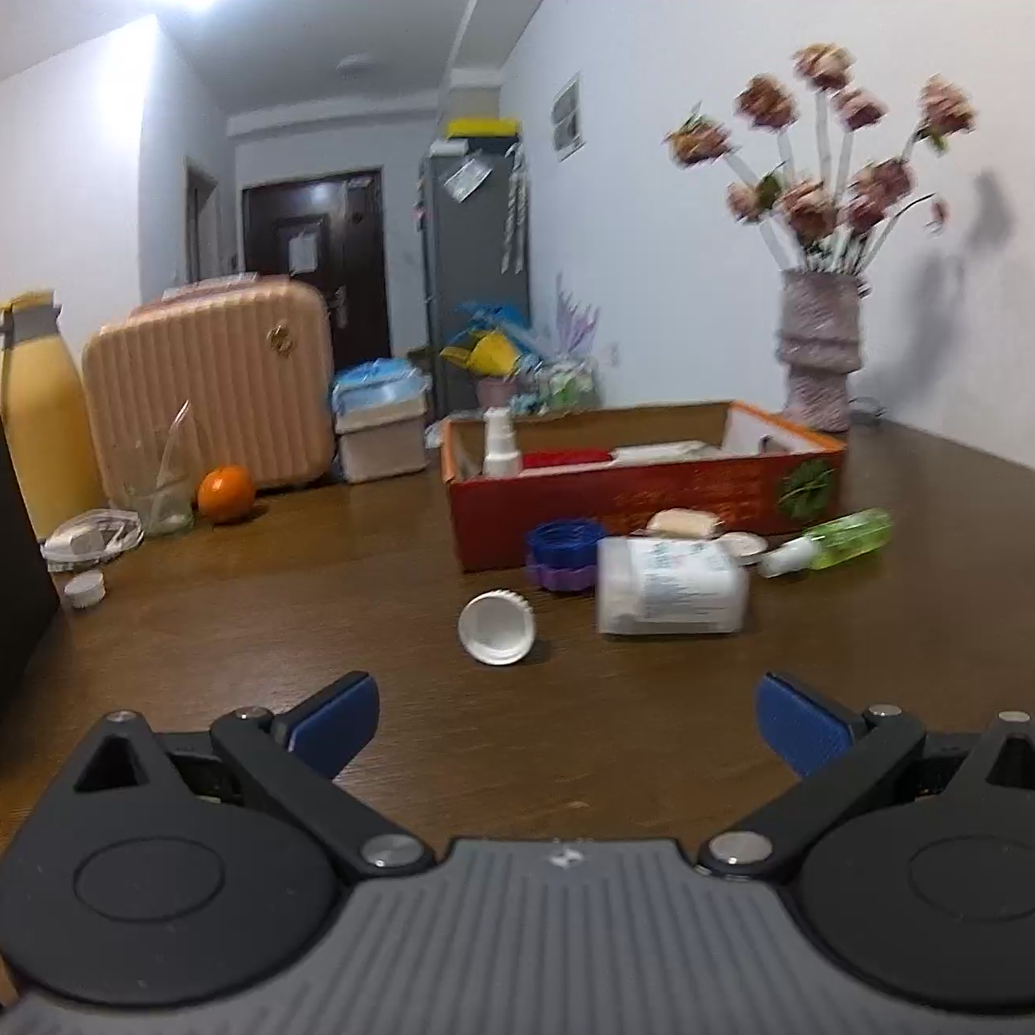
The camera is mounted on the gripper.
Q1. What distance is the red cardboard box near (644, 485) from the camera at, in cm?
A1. About 43.9 cm.

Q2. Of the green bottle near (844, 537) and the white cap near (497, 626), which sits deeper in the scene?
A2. The green bottle, by depth.

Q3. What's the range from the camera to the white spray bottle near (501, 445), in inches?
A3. 19.7 in.

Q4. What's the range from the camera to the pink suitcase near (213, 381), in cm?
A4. 56.1 cm, roughly.

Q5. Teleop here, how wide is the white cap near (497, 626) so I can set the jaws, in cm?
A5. 4.5 cm wide.

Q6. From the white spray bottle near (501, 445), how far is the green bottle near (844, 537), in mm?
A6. Roughly 288 mm in a straight line.

